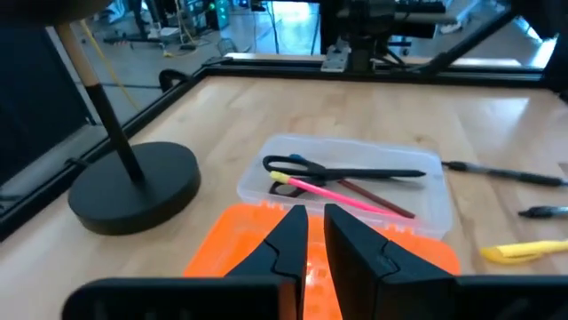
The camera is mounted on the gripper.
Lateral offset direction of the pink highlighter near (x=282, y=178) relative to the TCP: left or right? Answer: left
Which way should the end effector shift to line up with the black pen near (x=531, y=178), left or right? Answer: right
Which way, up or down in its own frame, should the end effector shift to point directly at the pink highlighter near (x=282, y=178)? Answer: down
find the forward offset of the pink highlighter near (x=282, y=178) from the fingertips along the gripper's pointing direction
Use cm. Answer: 22.5 cm
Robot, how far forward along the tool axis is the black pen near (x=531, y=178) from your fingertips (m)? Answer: 0.227 m
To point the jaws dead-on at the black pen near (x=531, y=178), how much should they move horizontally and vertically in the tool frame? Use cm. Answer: right 29.0 cm and down 8.1 cm
